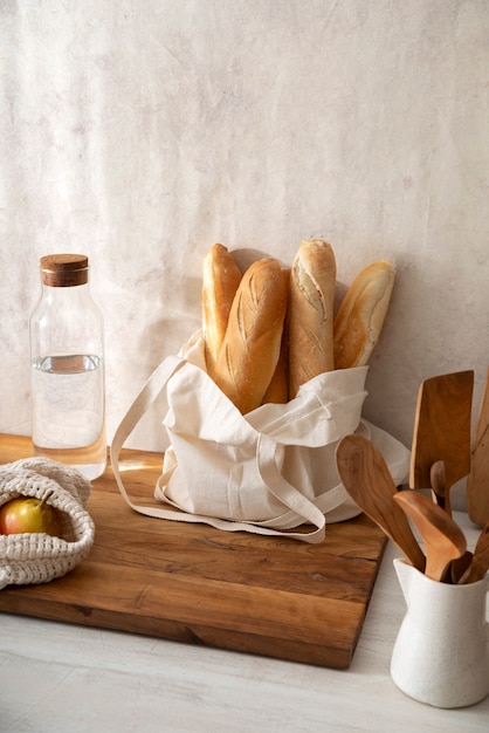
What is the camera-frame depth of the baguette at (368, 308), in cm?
106.3
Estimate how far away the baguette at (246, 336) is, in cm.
103.7
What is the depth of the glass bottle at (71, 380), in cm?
115.7
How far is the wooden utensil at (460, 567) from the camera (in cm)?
73.5
